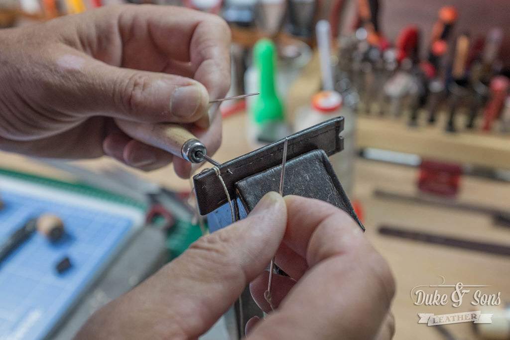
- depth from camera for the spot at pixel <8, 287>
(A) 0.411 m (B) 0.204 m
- A
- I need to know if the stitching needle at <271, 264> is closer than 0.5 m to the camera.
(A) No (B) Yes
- B
